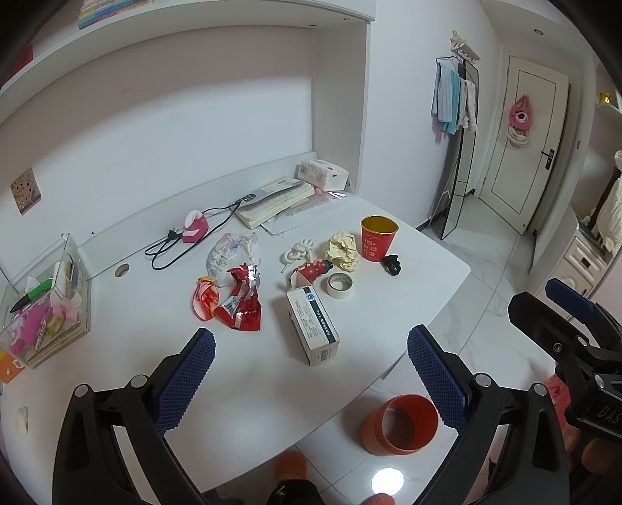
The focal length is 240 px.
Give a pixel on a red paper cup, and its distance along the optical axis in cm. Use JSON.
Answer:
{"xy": [378, 238], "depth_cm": 44.0}

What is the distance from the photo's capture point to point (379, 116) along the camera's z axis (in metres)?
0.814

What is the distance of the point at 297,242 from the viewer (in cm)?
53.3

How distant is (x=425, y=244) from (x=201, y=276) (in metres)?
0.514

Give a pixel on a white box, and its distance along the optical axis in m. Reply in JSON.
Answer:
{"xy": [313, 324], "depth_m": 0.314}

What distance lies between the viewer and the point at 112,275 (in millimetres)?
457

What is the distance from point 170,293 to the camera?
42.4 centimetres

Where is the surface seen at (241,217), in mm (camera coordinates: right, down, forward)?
(-171, -125, 579)

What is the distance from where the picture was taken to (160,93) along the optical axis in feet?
1.149

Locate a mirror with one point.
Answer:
[461,155]

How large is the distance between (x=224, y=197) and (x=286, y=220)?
195 mm

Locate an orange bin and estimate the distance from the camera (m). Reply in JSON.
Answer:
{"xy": [400, 424], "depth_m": 0.774}

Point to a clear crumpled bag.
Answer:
(229, 251)

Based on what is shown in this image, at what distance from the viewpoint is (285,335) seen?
36.8 cm

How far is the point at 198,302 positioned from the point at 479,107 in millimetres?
2467

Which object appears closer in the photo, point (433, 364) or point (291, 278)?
point (433, 364)

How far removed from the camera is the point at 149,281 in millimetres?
447

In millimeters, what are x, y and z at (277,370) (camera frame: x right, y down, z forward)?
(-46, 152, 326)

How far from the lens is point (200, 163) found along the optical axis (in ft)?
1.730

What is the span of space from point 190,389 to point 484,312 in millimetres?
1626

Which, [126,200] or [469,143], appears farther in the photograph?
[469,143]

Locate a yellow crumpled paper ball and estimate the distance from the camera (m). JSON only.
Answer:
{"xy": [343, 251], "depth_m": 0.456}

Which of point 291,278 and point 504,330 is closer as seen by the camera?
point 291,278
